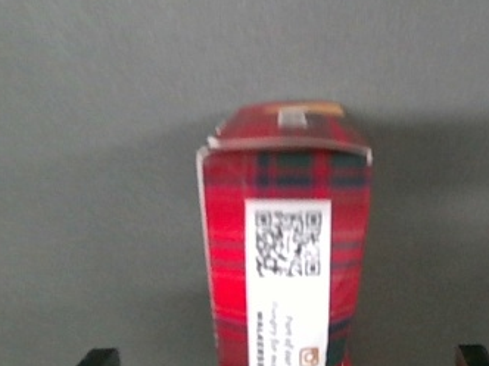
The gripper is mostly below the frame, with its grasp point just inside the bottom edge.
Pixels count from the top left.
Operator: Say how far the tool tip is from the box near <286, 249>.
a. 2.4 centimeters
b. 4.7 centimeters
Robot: b.
